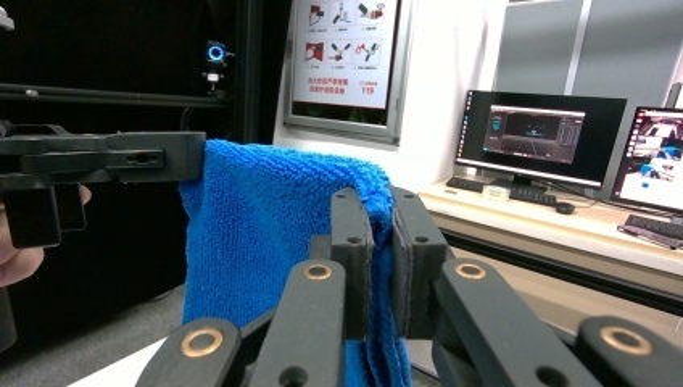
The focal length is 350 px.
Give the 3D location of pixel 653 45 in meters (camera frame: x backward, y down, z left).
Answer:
(-1.420, -0.599, -1.273)

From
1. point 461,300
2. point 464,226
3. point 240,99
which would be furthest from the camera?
point 240,99

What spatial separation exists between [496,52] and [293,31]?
1024 millimetres

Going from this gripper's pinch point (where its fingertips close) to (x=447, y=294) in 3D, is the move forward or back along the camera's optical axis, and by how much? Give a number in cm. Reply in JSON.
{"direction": "back", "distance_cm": 4.5}

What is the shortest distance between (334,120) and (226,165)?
143.4 cm

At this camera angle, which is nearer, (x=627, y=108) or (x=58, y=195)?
(x=58, y=195)

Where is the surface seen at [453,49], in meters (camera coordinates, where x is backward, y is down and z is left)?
(-1.521, -0.627, -0.491)

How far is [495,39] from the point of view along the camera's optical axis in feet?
5.731

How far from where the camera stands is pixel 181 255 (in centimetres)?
159.1

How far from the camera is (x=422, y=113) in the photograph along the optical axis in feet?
4.713

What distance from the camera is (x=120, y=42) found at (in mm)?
1180

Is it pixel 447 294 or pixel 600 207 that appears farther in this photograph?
pixel 600 207

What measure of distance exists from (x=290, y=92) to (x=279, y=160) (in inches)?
64.02

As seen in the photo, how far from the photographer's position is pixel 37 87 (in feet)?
3.244

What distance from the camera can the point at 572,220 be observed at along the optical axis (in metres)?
1.215

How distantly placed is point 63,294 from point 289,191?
60.41 inches

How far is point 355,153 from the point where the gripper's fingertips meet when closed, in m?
1.466

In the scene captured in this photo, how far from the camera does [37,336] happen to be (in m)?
1.244

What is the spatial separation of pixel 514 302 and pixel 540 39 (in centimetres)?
197.6

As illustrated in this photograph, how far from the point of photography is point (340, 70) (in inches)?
59.98

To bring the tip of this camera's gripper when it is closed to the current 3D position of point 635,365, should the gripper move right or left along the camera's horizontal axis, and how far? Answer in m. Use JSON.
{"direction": "right", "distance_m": 0.034}

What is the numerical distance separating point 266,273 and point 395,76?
4.314 ft

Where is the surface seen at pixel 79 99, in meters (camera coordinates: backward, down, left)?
(-1.070, -0.289, 0.804)

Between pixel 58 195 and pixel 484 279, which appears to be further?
pixel 58 195

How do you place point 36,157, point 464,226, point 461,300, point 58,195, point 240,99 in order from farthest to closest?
point 240,99, point 464,226, point 58,195, point 36,157, point 461,300

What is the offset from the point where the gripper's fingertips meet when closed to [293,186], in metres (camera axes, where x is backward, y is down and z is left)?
(-0.040, -0.010, 0.029)

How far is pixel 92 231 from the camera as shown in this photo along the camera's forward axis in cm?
127.9
